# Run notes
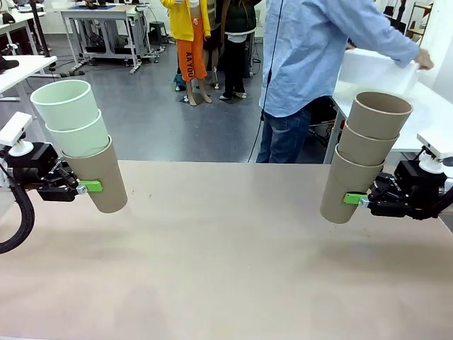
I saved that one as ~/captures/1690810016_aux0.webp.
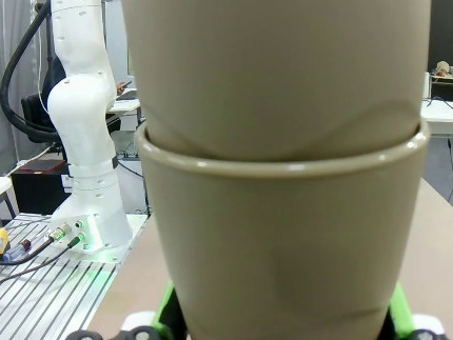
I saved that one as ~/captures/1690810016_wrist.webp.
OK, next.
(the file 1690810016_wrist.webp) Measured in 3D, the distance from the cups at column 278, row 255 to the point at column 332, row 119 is 3 centimetres.
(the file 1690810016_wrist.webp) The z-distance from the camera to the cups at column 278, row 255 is 8 centimetres.
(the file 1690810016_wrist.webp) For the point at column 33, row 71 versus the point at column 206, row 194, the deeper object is the point at column 33, row 71.
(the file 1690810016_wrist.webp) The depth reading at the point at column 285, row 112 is 7 centimetres.
